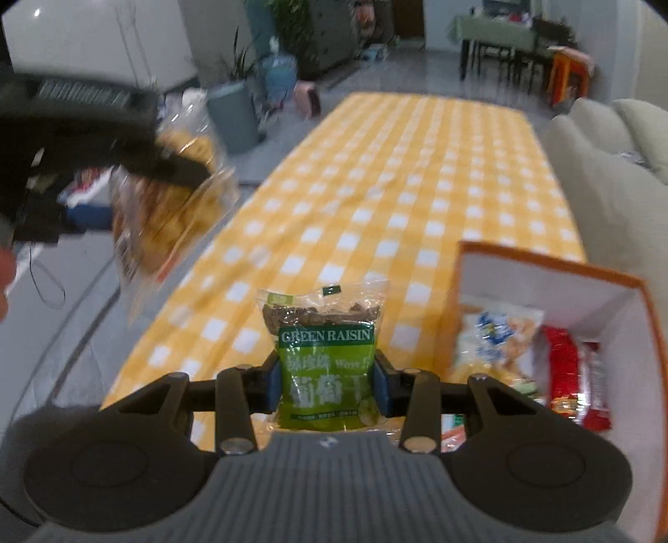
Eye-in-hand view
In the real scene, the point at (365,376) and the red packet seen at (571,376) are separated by 24.9 centimeters, point to point.
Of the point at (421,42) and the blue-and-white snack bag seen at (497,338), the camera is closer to the blue-and-white snack bag seen at (497,338).
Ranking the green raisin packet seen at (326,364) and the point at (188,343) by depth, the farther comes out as the point at (188,343).
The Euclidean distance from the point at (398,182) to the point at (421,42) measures 515.6 centimeters.
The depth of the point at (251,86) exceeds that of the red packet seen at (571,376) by 186.9 centimeters.
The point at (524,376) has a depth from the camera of 23.5 centimeters.
